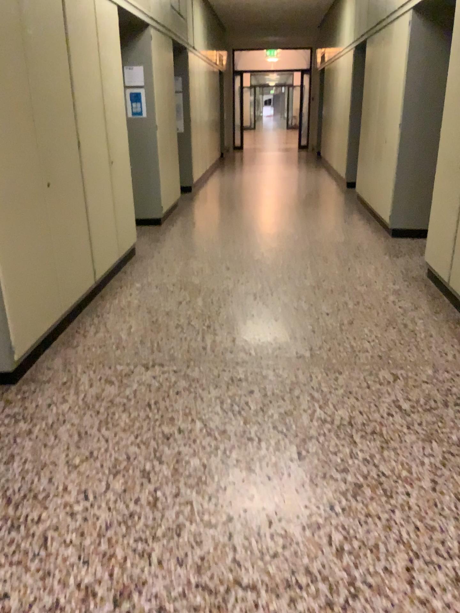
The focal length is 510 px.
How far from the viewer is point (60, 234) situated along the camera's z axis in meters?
3.16

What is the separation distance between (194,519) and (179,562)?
19 centimetres

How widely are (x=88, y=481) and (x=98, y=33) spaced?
3203 millimetres

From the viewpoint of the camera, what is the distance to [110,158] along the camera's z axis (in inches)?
163

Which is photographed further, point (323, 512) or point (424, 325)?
point (424, 325)

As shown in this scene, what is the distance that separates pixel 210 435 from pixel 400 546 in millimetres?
911

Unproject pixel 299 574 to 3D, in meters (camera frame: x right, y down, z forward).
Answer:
(0.22, 0.87, 1.63)

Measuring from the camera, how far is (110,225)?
4.16m

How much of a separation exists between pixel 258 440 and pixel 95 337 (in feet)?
4.86

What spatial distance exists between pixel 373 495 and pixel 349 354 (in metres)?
1.20

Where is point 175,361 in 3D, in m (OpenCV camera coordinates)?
(-0.32, 0.36, 3.01)

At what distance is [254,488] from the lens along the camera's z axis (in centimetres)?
200

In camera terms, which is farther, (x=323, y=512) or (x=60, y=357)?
(x=60, y=357)

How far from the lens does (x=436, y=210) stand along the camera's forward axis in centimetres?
388

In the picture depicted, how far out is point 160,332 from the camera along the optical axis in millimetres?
3396

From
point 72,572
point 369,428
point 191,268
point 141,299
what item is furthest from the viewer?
point 191,268

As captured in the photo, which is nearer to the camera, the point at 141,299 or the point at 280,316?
the point at 280,316

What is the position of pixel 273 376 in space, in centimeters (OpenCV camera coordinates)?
(24, 42, 284)

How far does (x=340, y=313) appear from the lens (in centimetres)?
365

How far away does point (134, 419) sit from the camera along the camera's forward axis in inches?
96.3

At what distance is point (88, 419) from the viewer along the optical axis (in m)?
2.45

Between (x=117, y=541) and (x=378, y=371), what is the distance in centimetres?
169

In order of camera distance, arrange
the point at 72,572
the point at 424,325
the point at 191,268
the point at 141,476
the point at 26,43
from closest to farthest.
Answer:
1. the point at 72,572
2. the point at 141,476
3. the point at 26,43
4. the point at 424,325
5. the point at 191,268
